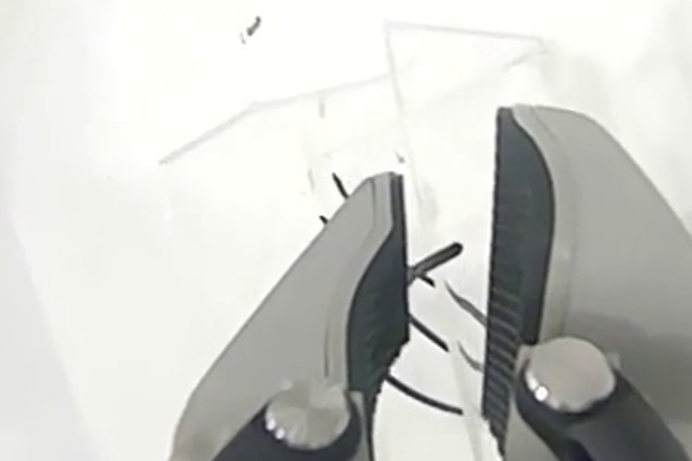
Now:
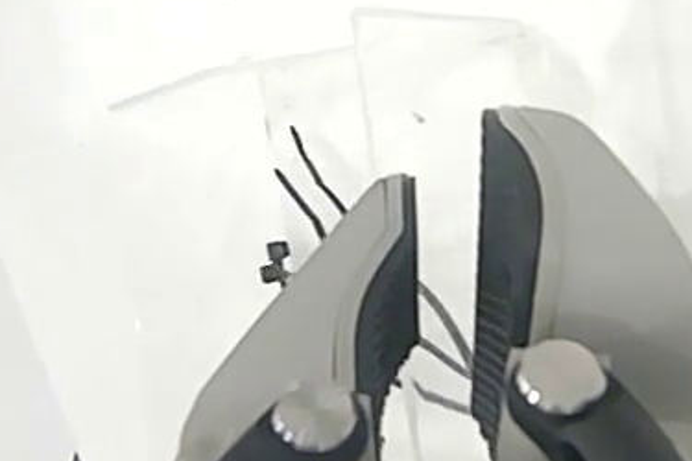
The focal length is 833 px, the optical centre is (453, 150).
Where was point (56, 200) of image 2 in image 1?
[84, 224]
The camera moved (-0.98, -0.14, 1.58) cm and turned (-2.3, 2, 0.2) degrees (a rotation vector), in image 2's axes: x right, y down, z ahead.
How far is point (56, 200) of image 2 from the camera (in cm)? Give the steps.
In image 1: (84, 224)
Lens distortion: small
Corrected for the turn = (84, 224) rotated by (2.3, -2, -0.2) degrees = (50, 193)
Parallax in y = 193 - 200 = -7 px, too small to triangulate
Depth by eye ~ 31.8 cm
